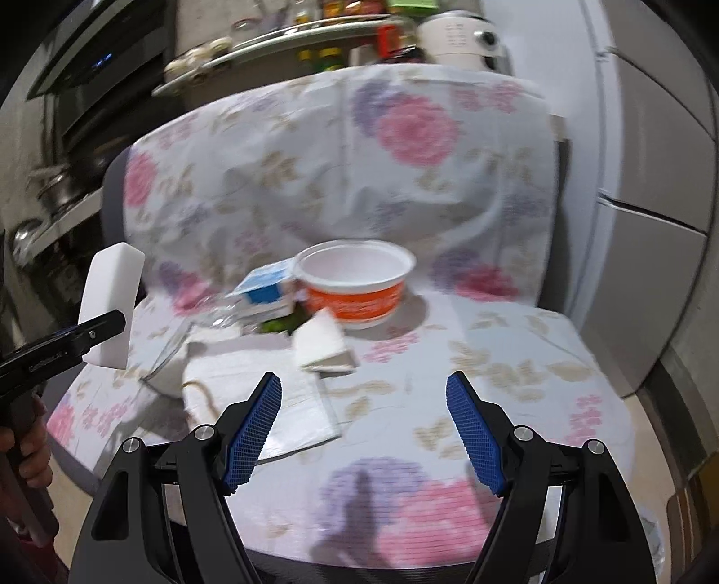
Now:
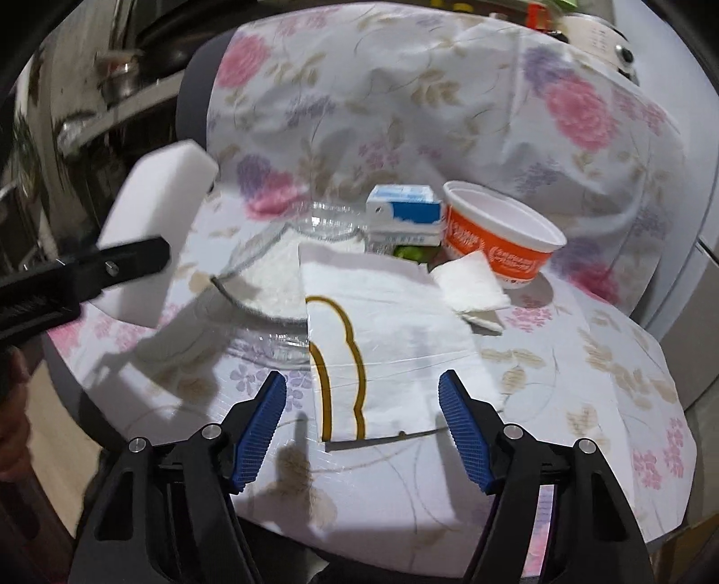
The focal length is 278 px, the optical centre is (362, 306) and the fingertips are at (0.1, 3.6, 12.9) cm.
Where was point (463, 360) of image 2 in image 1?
[299, 405]
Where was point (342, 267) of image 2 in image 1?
[210, 356]
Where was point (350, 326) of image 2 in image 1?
[210, 396]
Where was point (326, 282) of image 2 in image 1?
[197, 370]
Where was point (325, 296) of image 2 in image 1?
[194, 380]
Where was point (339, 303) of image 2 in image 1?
[203, 383]
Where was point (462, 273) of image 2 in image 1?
[311, 330]
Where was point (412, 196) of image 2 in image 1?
[275, 273]
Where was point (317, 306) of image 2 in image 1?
[190, 388]
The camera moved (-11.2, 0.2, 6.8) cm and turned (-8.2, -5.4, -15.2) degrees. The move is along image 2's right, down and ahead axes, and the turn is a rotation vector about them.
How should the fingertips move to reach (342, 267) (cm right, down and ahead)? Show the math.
Match in image 1: (210, 356)
Lens distortion: too large to triangulate
Estimated depth ≈ 18.0 cm
Right of the camera = (x − centre x) × depth ÷ focal length = (342 − 362) × 18.0 ÷ 278 = -1.3 cm
Down from the camera = (y − centre y) × depth ÷ focal length = (267 − 306) × 18.0 ÷ 278 = -2.5 cm
Offset = (right, down, depth) − fingertips = (-1.3, -2.5, 18.0) − (0.1, 3.6, 12.9) = (-1.4, -6.1, 5.1) cm
Between the fingers? no
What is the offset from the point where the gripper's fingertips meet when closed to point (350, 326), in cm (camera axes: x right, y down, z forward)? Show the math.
Match in image 1: (210, 396)
Lens distortion: too large to triangulate
Estimated depth ≈ 14.8 cm
Right of the camera = (x − centre x) × depth ÷ focal length = (350 − 362) × 14.8 ÷ 278 = -0.6 cm
Down from the camera = (y − centre y) × depth ÷ focal length = (326 − 306) × 14.8 ÷ 278 = 1.1 cm
Offset = (right, down, depth) − fingertips = (-0.6, 1.1, 14.8) − (0.1, 3.6, 12.9) = (-0.7, -2.5, 1.9) cm
Between the fingers? no
